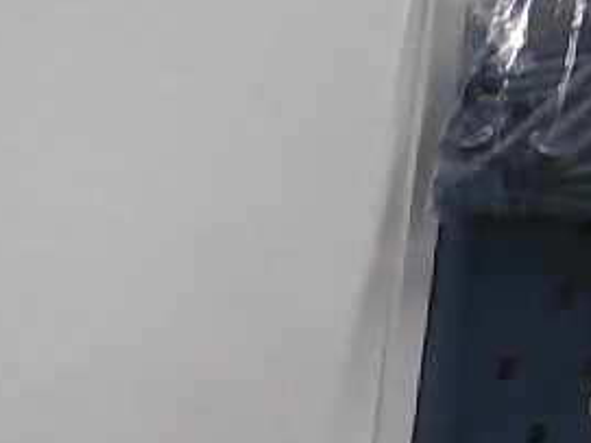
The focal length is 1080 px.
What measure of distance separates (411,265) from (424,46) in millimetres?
150

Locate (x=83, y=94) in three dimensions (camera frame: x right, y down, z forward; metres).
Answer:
(-0.131, -0.078, 0.674)

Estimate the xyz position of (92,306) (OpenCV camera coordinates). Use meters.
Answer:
(-0.135, 0.057, 0.715)

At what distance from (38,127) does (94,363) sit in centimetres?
16.6

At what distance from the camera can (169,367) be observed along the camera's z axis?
0.743 m

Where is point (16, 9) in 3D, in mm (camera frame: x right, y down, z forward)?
(-166, -126, 650)

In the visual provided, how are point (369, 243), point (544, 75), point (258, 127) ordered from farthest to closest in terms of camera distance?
point (369, 243) → point (258, 127) → point (544, 75)

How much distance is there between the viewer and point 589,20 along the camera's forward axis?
0.669 meters

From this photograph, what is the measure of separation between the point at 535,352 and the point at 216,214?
25.6cm

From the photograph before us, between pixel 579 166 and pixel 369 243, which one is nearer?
pixel 579 166

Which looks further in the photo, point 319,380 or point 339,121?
point 319,380

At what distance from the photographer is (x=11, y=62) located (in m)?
0.658

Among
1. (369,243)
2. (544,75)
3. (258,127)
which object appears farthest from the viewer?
(369,243)

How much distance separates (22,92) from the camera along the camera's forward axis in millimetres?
664

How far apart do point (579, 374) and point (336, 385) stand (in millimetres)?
181

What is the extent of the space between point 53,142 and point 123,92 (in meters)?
0.054

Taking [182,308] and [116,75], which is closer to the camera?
[116,75]

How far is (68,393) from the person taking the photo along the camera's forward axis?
73.1 cm

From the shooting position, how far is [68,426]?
0.738 meters

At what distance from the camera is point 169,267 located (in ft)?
2.365

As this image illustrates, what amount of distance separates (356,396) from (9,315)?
256 millimetres

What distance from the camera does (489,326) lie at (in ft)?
2.508

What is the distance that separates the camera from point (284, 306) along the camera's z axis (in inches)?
29.57
